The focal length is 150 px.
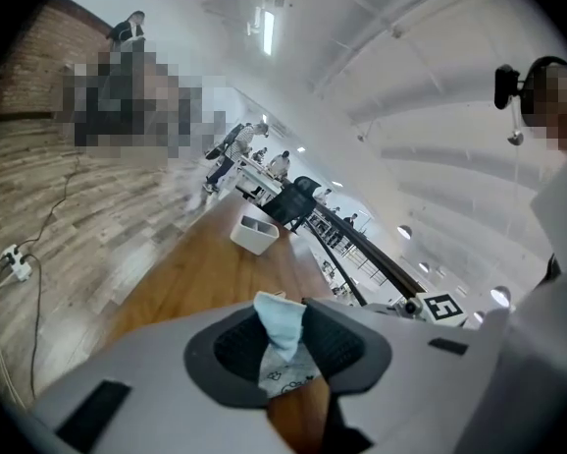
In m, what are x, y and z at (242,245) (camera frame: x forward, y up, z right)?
(0.438, -0.055, -0.124)

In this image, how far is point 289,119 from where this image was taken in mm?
3282

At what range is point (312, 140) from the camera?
11.655 feet

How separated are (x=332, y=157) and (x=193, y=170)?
3478mm

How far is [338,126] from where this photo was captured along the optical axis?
3392 millimetres

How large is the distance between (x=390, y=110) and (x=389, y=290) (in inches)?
210.99

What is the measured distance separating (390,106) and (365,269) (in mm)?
5059

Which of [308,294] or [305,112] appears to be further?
[305,112]

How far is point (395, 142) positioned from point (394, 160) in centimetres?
65.5

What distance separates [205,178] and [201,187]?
1.866ft

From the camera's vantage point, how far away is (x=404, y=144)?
2668mm

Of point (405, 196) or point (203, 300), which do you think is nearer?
point (203, 300)

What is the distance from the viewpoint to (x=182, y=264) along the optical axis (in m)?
0.24

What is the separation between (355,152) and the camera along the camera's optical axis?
12.170 ft

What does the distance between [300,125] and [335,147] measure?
44.70 inches

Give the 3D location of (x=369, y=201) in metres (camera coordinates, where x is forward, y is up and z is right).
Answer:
(4.362, 0.812, 2.778)

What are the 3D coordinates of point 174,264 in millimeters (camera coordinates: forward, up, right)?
(230, -69, -199)

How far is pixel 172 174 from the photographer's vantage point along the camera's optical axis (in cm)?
196.5

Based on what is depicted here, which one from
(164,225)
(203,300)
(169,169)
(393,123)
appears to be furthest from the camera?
(393,123)

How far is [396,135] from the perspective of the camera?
2.59 m

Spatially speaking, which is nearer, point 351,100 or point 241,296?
point 241,296

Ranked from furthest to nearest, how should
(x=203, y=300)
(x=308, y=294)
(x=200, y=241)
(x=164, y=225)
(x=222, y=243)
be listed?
(x=164, y=225)
(x=308, y=294)
(x=222, y=243)
(x=200, y=241)
(x=203, y=300)

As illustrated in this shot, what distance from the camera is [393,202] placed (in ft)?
14.42
